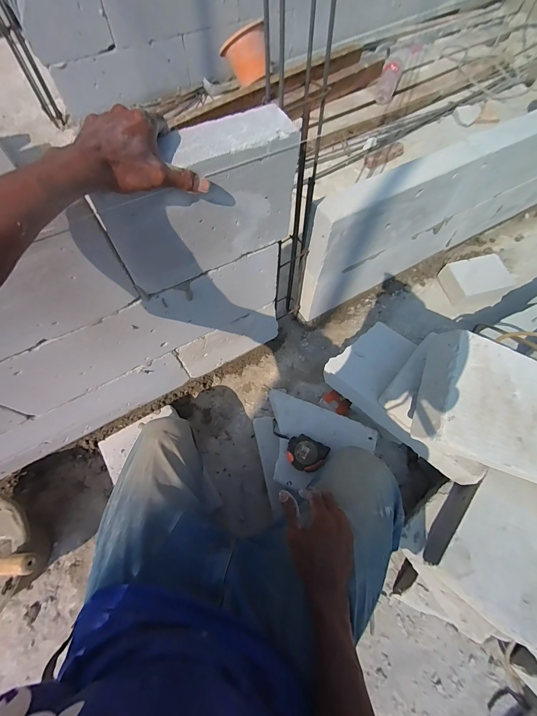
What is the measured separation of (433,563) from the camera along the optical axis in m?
0.59

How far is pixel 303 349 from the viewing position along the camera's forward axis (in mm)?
987

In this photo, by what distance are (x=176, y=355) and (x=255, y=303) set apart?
0.23 metres

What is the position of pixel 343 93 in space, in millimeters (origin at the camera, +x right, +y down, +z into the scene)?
(341, -1200, 1402)

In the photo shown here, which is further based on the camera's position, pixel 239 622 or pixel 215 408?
pixel 215 408

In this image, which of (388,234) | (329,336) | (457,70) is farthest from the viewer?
(457,70)

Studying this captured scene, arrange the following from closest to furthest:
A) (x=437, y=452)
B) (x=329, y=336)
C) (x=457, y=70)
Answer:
1. (x=437, y=452)
2. (x=329, y=336)
3. (x=457, y=70)

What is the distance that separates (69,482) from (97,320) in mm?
539

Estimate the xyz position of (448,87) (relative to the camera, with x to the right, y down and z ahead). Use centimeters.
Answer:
(85.9, -128.9, 147.1)

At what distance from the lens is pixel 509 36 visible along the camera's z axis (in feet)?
5.55

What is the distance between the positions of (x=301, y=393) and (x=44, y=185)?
29.85 inches

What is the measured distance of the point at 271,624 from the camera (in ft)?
1.45

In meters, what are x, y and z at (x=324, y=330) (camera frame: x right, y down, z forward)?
(0.185, -0.091, 1.016)

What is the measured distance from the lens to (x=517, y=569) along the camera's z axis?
0.55 m

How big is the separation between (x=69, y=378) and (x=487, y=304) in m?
1.25

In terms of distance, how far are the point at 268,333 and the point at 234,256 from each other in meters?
0.36

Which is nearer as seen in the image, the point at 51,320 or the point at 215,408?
the point at 51,320

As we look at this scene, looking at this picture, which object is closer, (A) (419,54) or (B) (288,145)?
(B) (288,145)

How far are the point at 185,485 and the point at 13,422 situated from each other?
0.38 meters

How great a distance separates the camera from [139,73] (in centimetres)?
134.3

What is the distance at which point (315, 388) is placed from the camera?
0.93 metres

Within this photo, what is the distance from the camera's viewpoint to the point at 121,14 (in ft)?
3.89

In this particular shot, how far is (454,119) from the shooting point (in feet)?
4.70
